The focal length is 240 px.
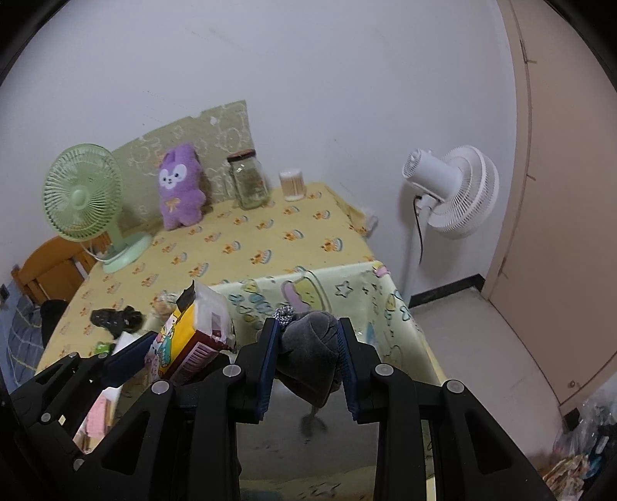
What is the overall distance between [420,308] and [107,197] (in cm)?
134.5

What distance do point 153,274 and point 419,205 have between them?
0.69m

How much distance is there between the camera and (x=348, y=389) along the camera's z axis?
7.8 centimetres

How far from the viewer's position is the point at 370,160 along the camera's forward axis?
663mm

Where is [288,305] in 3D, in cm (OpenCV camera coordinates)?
(-1.6, 3.5, 20.3)

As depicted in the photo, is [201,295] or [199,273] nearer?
[201,295]

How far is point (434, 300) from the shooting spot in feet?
3.81

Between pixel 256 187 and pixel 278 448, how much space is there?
530mm

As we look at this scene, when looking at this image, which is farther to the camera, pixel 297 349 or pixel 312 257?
pixel 312 257

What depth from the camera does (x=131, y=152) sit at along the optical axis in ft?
1.66

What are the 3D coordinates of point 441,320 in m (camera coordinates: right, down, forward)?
(0.690, 0.281, 1.053)

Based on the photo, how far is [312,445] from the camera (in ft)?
0.50

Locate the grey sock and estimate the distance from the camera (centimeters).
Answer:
[309, 355], 10.8 centimeters

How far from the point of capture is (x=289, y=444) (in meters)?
0.15

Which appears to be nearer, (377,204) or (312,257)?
(312,257)

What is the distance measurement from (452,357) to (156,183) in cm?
133.5

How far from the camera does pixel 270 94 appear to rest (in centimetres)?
51.1

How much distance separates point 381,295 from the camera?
0.568 feet
